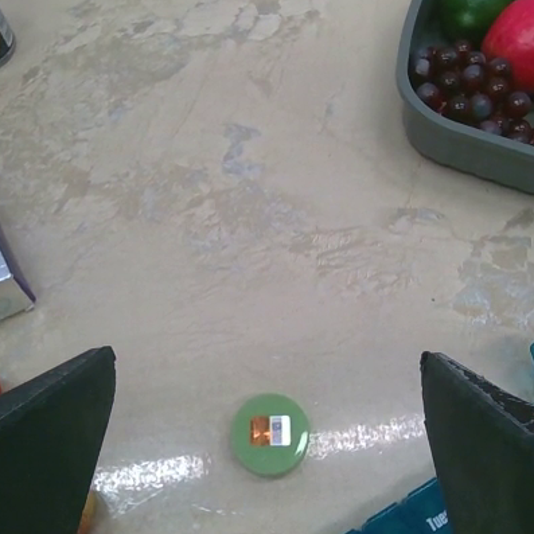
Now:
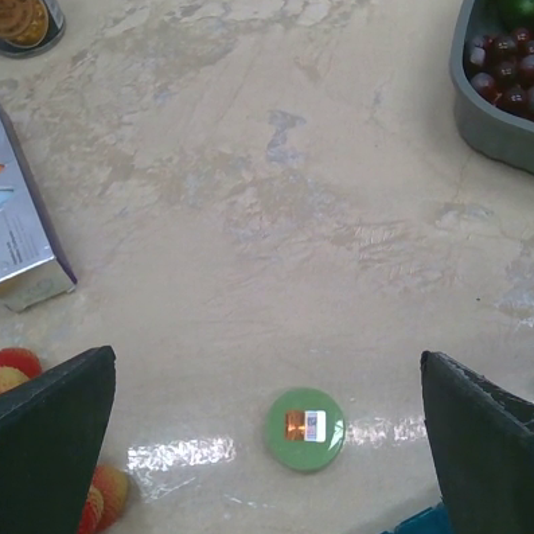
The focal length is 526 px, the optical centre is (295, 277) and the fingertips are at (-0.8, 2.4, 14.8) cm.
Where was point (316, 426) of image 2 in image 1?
[280, 431]
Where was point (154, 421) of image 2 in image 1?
[119, 436]
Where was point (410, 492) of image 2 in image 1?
[376, 490]
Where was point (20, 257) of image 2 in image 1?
out of view
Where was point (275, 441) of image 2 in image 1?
[241, 448]
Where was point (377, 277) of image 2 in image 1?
[335, 282]
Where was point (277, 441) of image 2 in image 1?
[243, 448]
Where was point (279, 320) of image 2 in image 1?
[240, 329]
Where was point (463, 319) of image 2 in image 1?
[420, 319]
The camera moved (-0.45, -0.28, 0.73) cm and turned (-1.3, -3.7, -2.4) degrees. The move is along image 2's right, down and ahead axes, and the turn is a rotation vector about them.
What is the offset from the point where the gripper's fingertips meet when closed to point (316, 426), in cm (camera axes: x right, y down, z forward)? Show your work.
In image 1: (280, 431)
Lens distortion: small
Without the rotation = (280, 431) rotated by (1.3, 3.7, 2.4) degrees = (308, 418)
Shift in x = 308 - 316 = -8 px, too small to triangulate
Depth: about 31.7 cm
Right of the camera = (x - centre x) * depth / focal length = (316 - 295) * 31.7 / 526 = 1.3 cm
Down from the camera = (y - centre y) * depth / focal length = (426 - 277) * 31.7 / 526 = 9.0 cm
Offset = (right, down, depth) - fingertips = (1.3, 9.0, 31.7) - (-0.8, 2.4, 14.8) = (2.1, 6.6, 16.9) cm
Between the fingers? no
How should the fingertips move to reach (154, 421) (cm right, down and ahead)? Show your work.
In image 1: (119, 436)
Lens distortion: small
Without the rotation = (119, 436) rotated by (1.3, 3.7, 2.4) degrees = (151, 414)
Shift in y = 414 - 421 = -7 px, too small to triangulate
Depth: about 33.8 cm
Right of the camera = (x - centre x) * depth / focal length = (154 - 295) * 33.8 / 526 = -9.1 cm
Down from the camera = (y - centre y) * depth / focal length = (421 - 277) * 33.8 / 526 = 9.3 cm
Offset = (right, down, depth) - fingertips = (-9.1, 9.3, 33.8) - (-0.8, 2.4, 14.8) = (-8.3, 6.9, 19.0) cm
Between the fingers? no
